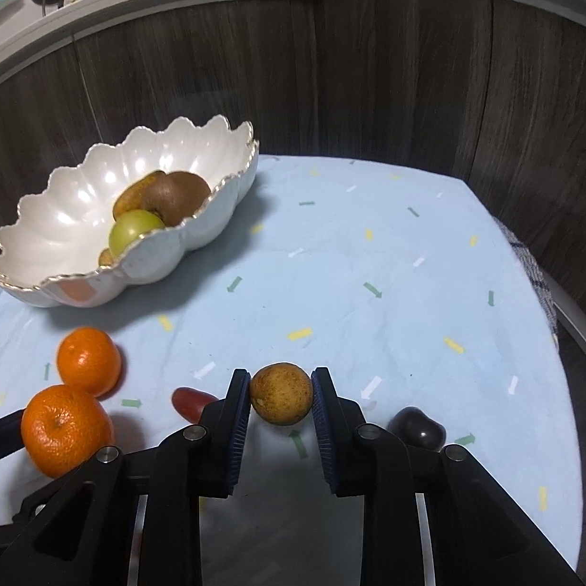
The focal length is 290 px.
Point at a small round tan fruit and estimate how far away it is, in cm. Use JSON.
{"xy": [281, 387], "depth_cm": 10.6}
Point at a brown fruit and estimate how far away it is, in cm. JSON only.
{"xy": [128, 200], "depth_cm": 22.5}
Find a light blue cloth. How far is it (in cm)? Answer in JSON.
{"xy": [316, 230], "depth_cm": 24.0}
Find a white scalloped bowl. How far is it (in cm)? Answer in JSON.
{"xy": [46, 263], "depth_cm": 22.7}
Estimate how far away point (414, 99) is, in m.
0.317
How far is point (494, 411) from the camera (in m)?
0.126
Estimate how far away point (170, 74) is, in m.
0.372
